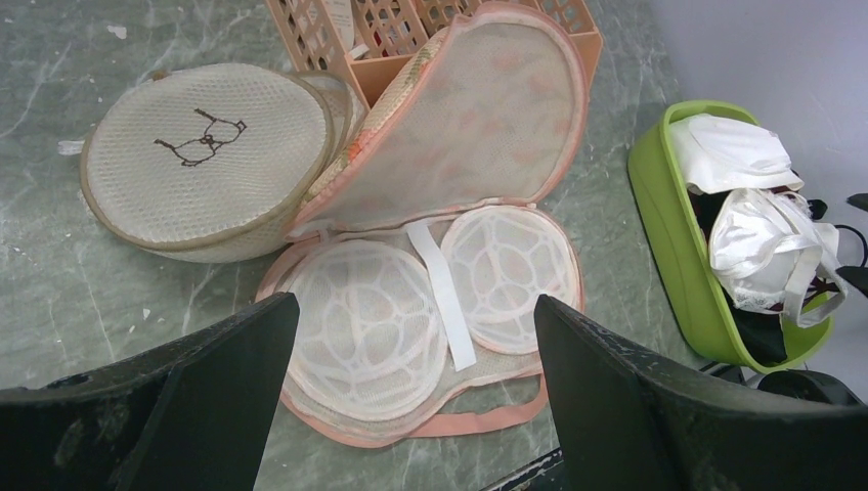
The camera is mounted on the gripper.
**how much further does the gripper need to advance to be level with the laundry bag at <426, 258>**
16.9cm.

